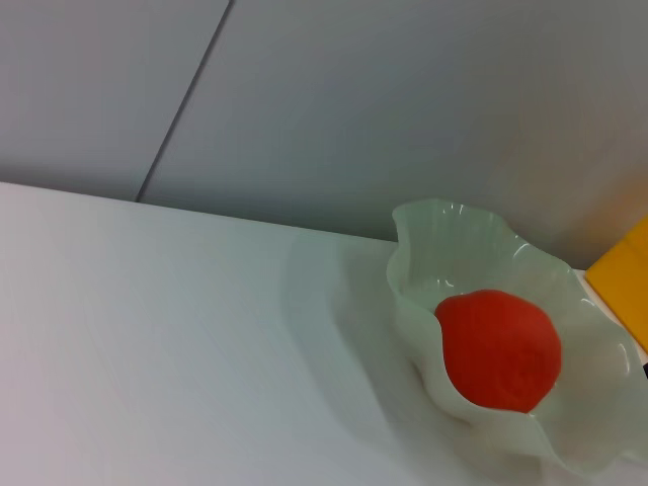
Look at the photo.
Roughly how far is the point at (265, 296) from the fruit plate located at (446, 228) in the actual scene, in centimetres?
Answer: 16.2
what is distance between the point at (639, 160) and the point at (143, 311)
In centimetres, please.
Answer: 50.2
